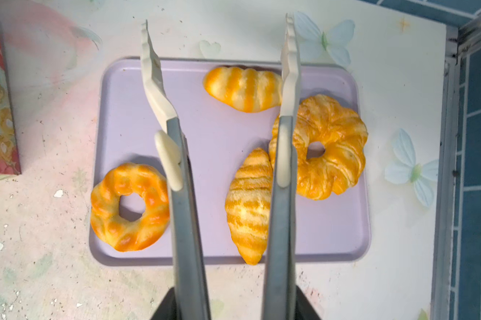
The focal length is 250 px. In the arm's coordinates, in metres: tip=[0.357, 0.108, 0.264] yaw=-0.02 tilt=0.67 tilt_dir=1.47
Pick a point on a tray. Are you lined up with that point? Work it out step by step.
Tray: at (223, 132)
Where the gripper would land, going straight down: (216, 236)
Gap right in the image ≈ 0.009 m
Gap up in the image ≈ 0.138 m
Image right, in the arm's axes = (cos(yaw), sin(yaw)) = (cos(-0.02), sin(-0.02)) = (1.000, -0.020)
Image up, in the arm's axes = (-sin(yaw), cos(yaw)) = (0.020, 1.000)
Move = gap right × image right + gap up × image up = 0.009 × (1.000, -0.020) + 0.138 × (0.020, 1.000) = (0.012, 0.138) m
Target = tip + move = (0.357, 0.108) + (0.012, 0.138) = (0.369, 0.246) m
Length of the move = √(0.012² + 0.138²) = 0.139 m
Lined up (within 0.02 m)? 0.139 ≥ 0.02, so no
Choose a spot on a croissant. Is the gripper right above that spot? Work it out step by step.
Croissant: at (247, 88)
Where the gripper would land, going straight down: (216, 236)
Gap right in the image ≈ 0.041 m
Gap up in the image ≈ 0.185 m
Image right, in the arm's axes = (cos(yaw), sin(yaw)) = (cos(-0.02), sin(-0.02)) = (1.000, -0.020)
Image up, in the arm's axes = (-sin(yaw), cos(yaw)) = (0.020, 1.000)
Move = gap right × image right + gap up × image up = 0.041 × (1.000, -0.020) + 0.185 × (0.020, 1.000) = (0.045, 0.184) m
Target = tip + move = (0.357, 0.108) + (0.045, 0.184) = (0.402, 0.292) m
Length of the move = √(0.045² + 0.184²) = 0.189 m
Lined up (within 0.02 m)? 0.189 ≥ 0.02, so no
